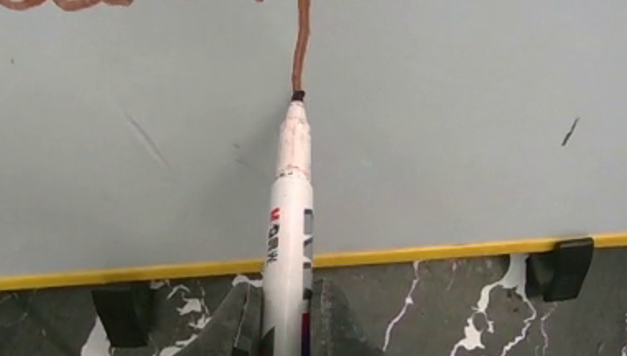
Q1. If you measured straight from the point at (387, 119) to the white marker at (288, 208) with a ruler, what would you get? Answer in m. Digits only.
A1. 0.06

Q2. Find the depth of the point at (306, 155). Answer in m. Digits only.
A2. 0.17

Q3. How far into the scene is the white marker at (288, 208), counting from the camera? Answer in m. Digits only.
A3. 0.16

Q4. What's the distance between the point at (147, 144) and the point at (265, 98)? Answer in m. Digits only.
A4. 0.04

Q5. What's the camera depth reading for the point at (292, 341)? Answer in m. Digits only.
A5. 0.13

